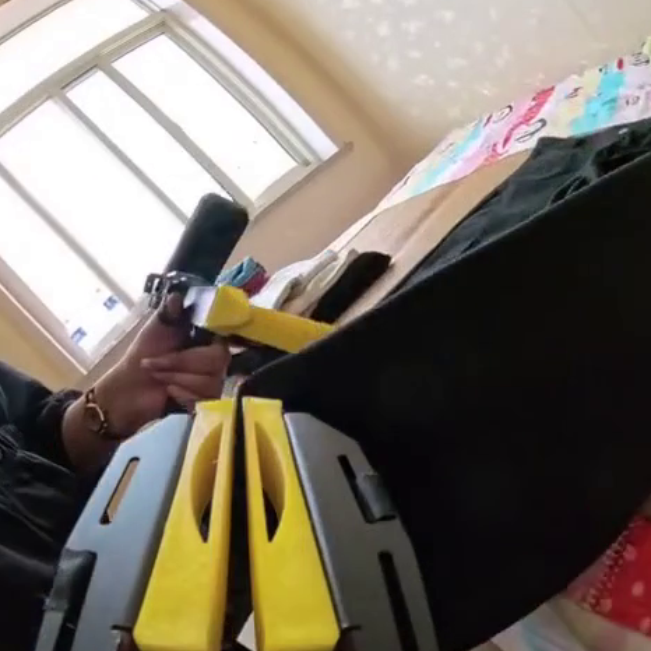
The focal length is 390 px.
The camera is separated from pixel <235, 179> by 2.321m.
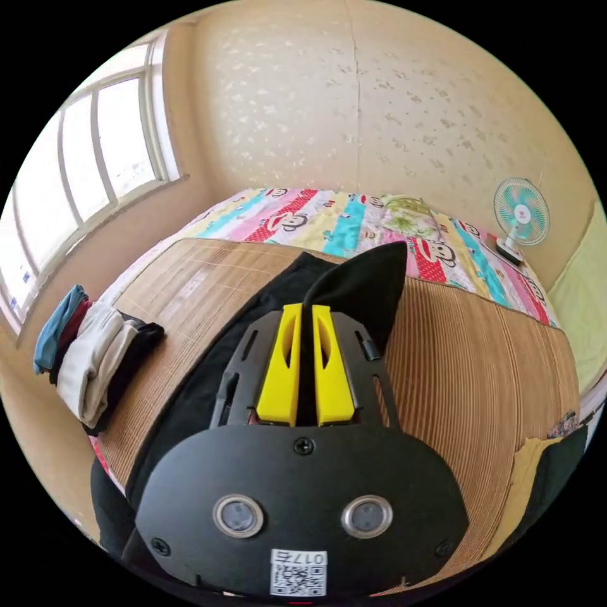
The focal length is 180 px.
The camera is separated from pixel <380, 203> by 0.924m.
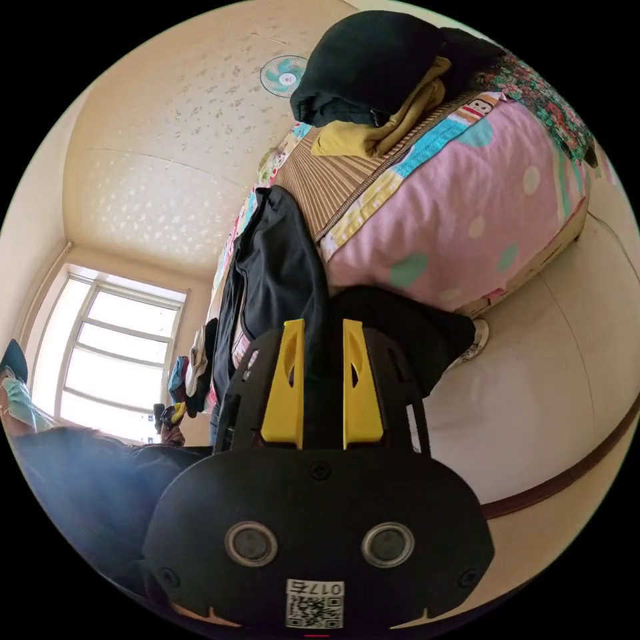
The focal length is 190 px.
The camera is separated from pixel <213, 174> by 1.204m.
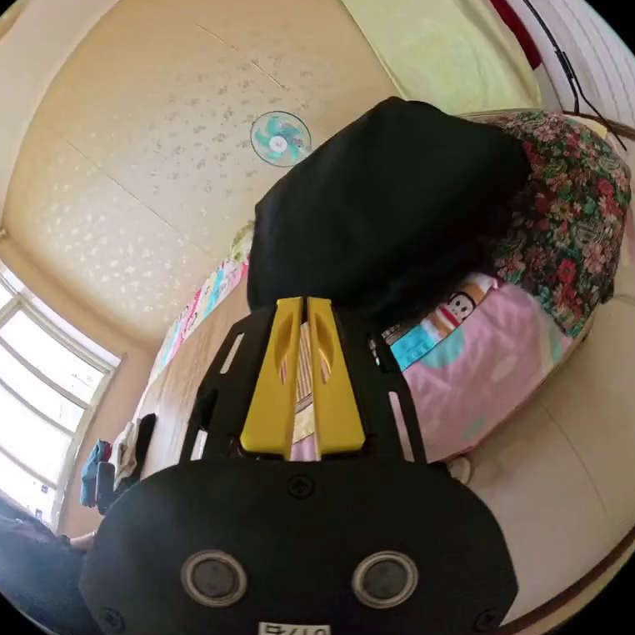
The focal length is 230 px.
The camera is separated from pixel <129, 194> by 1.307m.
